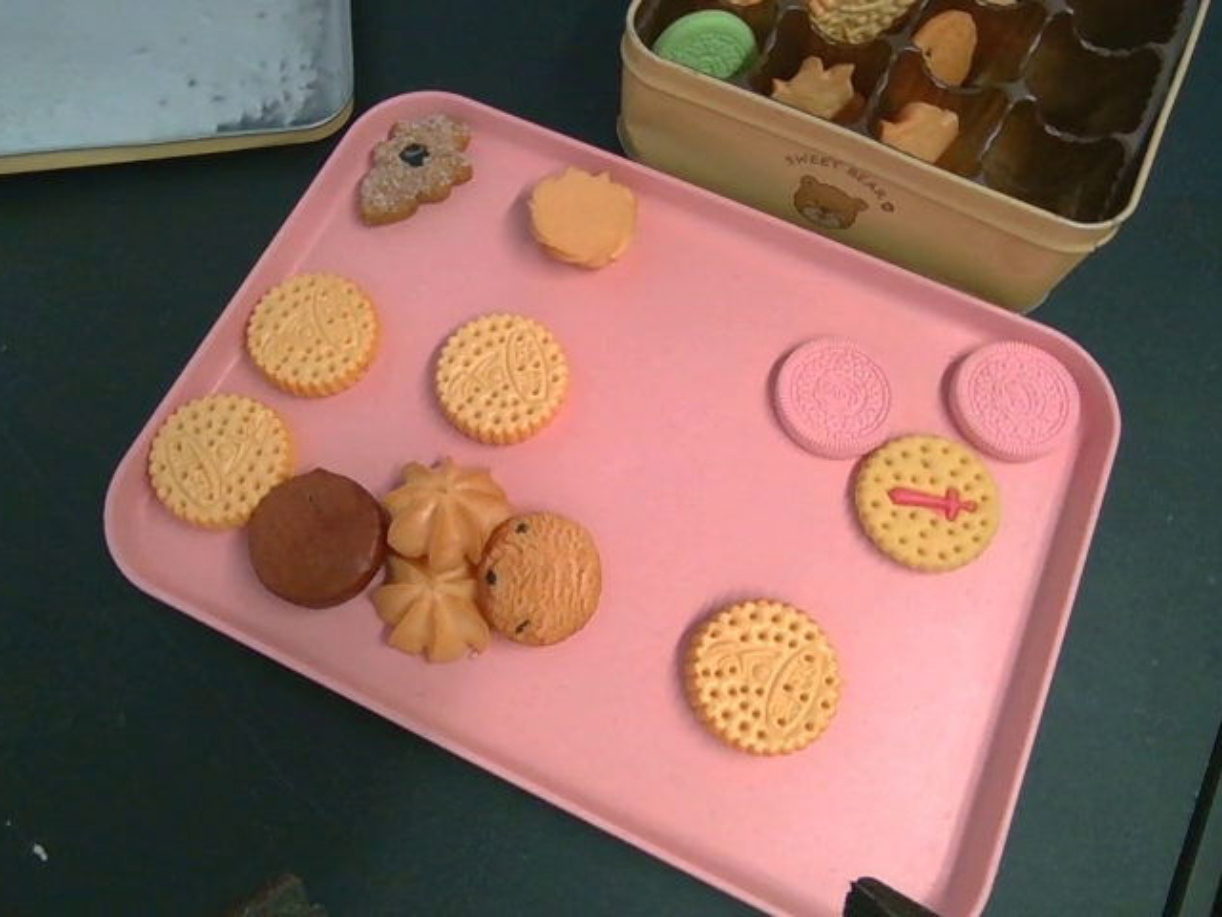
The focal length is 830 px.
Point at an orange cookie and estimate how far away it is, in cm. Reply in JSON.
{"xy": [583, 205], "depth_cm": 31.0}
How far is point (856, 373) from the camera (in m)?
0.298
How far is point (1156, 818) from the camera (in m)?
0.257
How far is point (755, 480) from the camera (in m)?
0.290
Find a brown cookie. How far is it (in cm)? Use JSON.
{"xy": [317, 524], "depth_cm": 26.7}
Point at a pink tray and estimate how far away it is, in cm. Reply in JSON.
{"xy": [713, 507], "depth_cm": 28.7}
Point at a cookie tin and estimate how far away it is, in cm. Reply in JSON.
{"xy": [60, 85], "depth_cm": 34.1}
